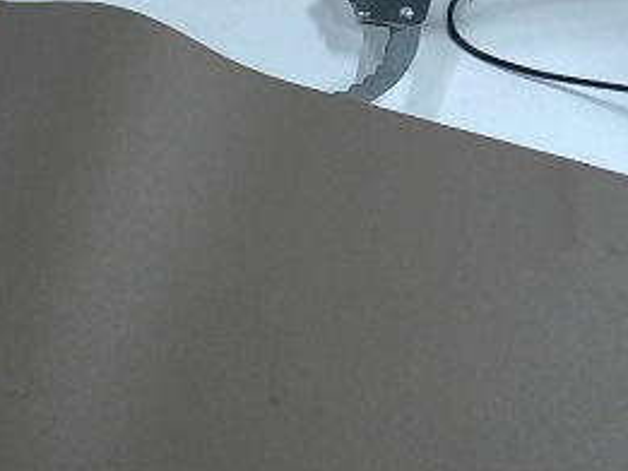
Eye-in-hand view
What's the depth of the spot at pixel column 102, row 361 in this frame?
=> 28.9cm
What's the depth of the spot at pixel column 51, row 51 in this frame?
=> 34.9cm
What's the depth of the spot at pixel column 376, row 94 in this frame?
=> 51.3cm
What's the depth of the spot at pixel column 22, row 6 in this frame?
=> 35.8cm
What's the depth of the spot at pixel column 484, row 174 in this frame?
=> 35.7cm
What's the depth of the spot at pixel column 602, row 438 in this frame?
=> 30.7cm
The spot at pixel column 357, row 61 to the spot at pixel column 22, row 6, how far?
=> 20.6cm
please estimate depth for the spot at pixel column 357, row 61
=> 53.0cm
